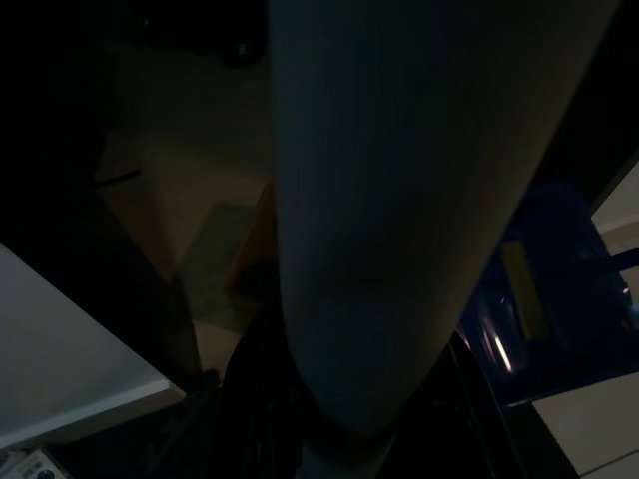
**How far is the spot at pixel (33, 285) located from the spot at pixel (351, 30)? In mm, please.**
Close to 424 millimeters.

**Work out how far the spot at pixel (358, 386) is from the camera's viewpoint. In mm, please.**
65 millimeters, roughly.

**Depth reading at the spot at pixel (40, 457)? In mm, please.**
It's 607 millimeters away.

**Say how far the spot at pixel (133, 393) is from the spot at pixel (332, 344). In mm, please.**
Looks like 681 millimeters.

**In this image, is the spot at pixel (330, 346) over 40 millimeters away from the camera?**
Yes.

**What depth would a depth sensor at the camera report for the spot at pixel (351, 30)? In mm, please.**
The camera is 45 millimeters from the spot at pixel (351, 30).

